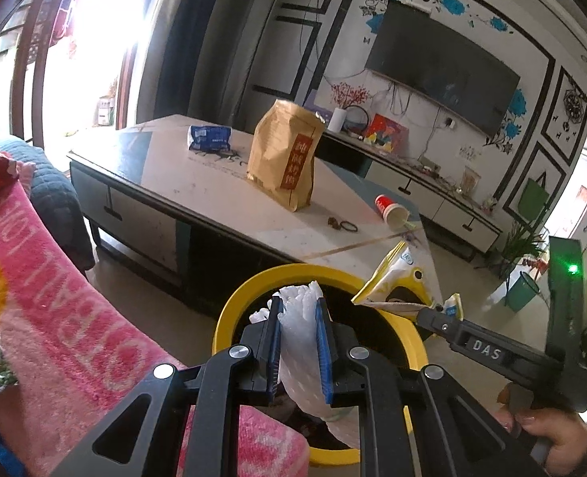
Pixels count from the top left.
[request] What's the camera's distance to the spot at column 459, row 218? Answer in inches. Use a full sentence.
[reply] The spot at column 459, row 218 is at a depth of 63.0in.
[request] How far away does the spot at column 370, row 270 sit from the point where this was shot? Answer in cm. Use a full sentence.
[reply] Relative to the camera, the spot at column 370, row 270 sits at a depth of 53.1cm.
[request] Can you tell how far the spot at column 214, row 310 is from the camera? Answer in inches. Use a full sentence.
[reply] The spot at column 214, row 310 has a depth from the camera of 27.5in.
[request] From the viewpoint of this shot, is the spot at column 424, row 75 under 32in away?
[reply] no
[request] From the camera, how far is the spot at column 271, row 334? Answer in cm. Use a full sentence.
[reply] In camera coordinates, the spot at column 271, row 334 has a depth of 9.4cm.
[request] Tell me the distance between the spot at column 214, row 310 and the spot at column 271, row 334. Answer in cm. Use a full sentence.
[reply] The distance of the spot at column 214, row 310 from the spot at column 271, row 334 is about 67.0cm.
